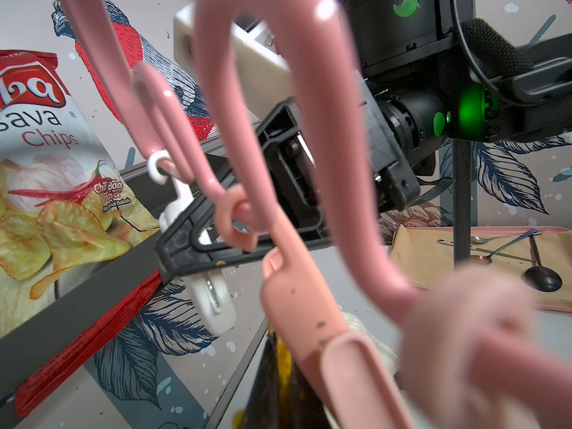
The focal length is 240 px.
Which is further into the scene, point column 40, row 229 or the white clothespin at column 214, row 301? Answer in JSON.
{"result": "point column 40, row 229"}

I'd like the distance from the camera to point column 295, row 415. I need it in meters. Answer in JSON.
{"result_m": 0.063}

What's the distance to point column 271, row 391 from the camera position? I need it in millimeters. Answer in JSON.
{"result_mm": 68}

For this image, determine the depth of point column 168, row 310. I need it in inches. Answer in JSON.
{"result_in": 17.0}

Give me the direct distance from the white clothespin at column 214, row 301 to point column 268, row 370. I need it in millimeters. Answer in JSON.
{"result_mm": 36}

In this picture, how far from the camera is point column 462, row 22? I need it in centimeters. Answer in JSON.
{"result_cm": 14.1}

